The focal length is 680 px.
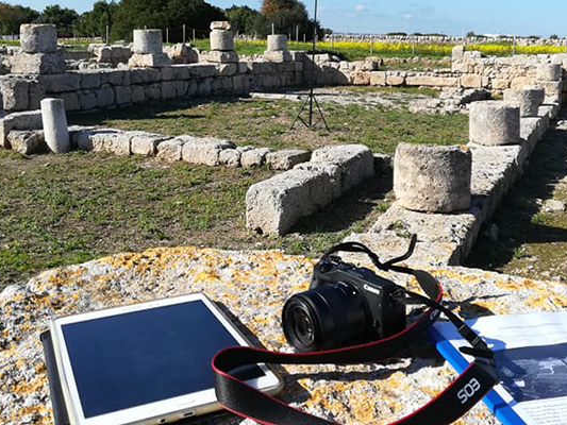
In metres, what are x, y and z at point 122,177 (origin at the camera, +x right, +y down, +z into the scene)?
(-2.35, -0.51, 9.98)

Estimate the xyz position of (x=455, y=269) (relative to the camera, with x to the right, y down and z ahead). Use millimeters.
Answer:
(669, 221, 2616)

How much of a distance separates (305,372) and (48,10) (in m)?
64.7

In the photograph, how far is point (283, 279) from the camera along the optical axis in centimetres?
247

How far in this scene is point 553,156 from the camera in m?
12.2

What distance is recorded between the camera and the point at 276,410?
1.49m

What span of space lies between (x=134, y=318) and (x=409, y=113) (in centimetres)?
1595

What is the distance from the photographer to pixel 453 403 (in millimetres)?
1455

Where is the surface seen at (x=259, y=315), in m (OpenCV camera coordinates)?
(-0.08, 0.33, 2.17)

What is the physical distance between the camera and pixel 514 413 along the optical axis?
155 cm

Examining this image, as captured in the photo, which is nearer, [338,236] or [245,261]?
[245,261]

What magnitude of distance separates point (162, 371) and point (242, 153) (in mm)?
9002

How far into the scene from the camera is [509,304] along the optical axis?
2.22 m

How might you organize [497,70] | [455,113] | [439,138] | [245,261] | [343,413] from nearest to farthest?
1. [343,413]
2. [245,261]
3. [439,138]
4. [455,113]
5. [497,70]

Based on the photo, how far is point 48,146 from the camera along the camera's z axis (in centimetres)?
1209

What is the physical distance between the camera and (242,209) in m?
8.29

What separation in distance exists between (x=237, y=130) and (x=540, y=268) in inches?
344

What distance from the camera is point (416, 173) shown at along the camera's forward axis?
7227 mm

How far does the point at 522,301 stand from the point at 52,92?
15.1m

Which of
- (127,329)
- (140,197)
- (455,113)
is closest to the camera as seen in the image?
(127,329)

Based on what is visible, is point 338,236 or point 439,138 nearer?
point 338,236

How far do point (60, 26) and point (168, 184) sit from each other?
169 feet

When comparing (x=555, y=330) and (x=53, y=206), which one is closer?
(x=555, y=330)
